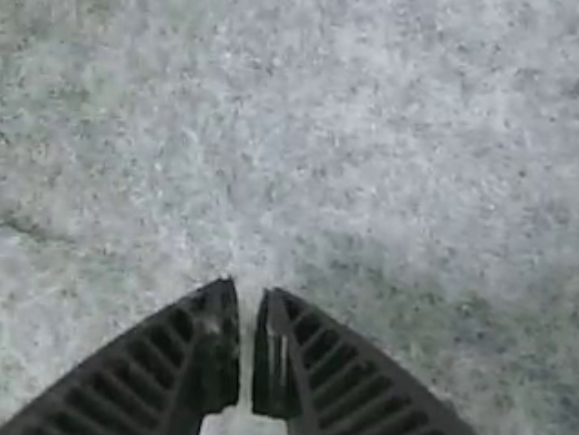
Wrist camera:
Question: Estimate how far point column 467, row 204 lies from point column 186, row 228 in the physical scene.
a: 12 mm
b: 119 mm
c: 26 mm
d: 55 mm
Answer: d: 55 mm

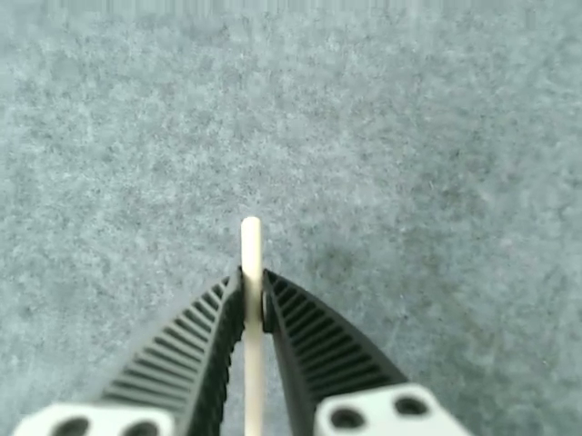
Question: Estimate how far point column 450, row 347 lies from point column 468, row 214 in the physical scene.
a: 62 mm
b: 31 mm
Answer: a: 62 mm

